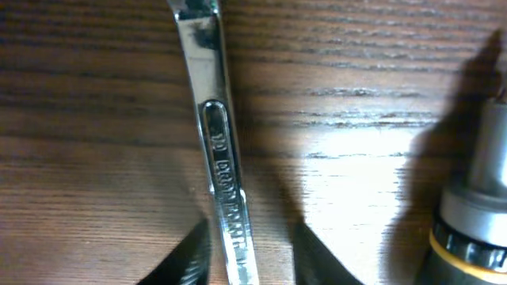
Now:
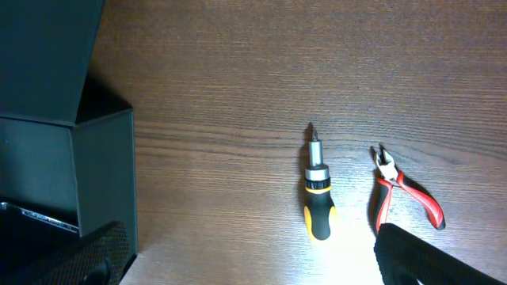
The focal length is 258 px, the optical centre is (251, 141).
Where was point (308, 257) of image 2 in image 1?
out of view
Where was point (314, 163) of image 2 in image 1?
[502, 184]
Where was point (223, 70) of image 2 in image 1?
out of view
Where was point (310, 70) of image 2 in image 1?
out of view
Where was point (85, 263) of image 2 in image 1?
on the gripper
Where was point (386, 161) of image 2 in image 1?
out of view
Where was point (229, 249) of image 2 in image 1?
out of view
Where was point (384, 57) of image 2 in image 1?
out of view
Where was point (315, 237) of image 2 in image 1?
out of view
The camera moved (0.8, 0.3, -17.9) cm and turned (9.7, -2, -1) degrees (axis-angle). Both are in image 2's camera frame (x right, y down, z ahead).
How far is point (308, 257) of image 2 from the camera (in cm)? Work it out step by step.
Match in image 1: out of view, so can't triangulate
Depth by eye ≈ 29.2 cm
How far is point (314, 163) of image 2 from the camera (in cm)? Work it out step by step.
Match in image 1: (502, 184)
Lens distortion: small
Corrected for the turn = (502, 184) rotated by (-9.7, 2, 1) degrees = (531, 238)
Disparity in x = 531 − 314 = 217 px
Pixels from centre = 531 − 251 = 280 px
Depth = (focal length × move right − pixels from centre × move ahead) / disparity = (258 × 0.8 − 280 × (-17.9)) / 217 = (206.4 − (-5012)) / 217 = 5218.4 / 217 = 24.0 cm
